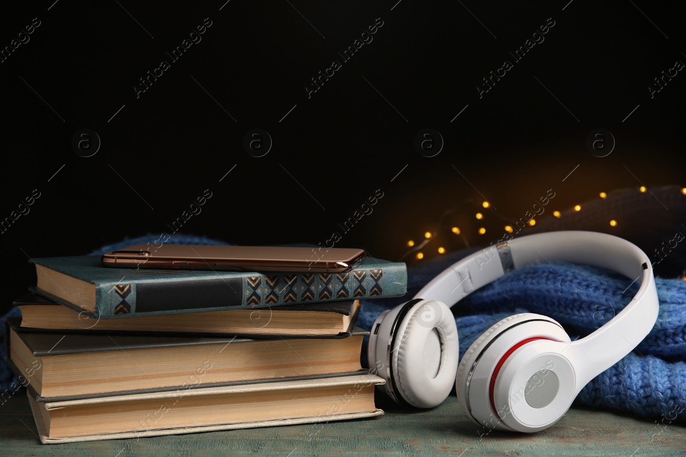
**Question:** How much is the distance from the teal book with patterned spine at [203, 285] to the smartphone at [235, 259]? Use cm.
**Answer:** 2.8 cm.

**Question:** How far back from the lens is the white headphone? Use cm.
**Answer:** 47.6 cm.

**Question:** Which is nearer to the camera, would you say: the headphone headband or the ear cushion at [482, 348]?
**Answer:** The ear cushion.

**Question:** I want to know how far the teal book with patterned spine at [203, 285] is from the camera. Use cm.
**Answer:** 49.9 cm.

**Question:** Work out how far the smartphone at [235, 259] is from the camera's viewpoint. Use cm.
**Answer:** 51.7 cm.

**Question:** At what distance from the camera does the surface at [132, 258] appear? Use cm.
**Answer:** 52.5 cm.

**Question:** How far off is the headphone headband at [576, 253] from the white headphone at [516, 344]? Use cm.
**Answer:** 15.4 cm.

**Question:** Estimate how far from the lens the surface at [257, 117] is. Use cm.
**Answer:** 71.7 cm.

